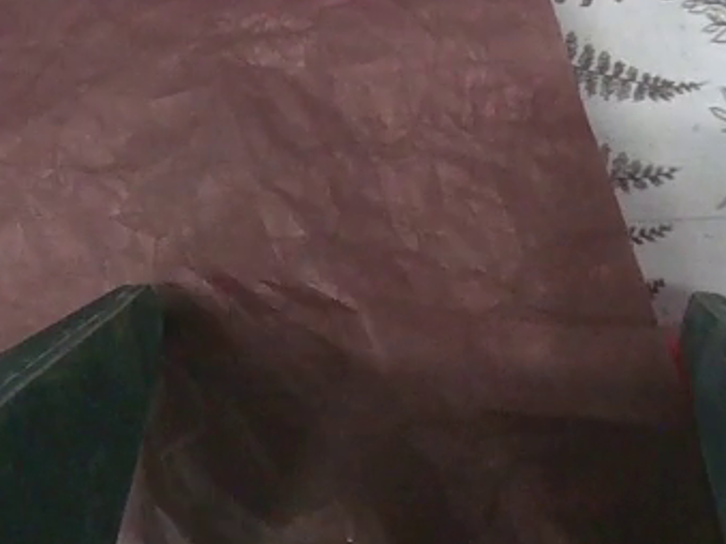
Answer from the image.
<question>Between pixel (x=566, y=65) and pixel (x=600, y=140), which is further from where the shot was taken?</question>
<answer>pixel (x=600, y=140)</answer>
<question>Let me check the distance from pixel (x=328, y=103) to pixel (x=667, y=168).</question>
<answer>about 6.8 cm</answer>
<question>How far does pixel (x=566, y=65) sit from pixel (x=88, y=285)?</question>
<answer>about 10.1 cm</answer>
<question>Measure the straight-line distance from pixel (x=707, y=161) to pixel (x=600, y=140).</question>
<answer>about 2.2 cm</answer>
<question>I'd like the distance from the camera to pixel (x=667, y=168).</question>
<answer>about 17.7 cm</answer>
<question>What is the depth value of pixel (x=707, y=161)?</question>
<answer>about 17.2 cm</answer>
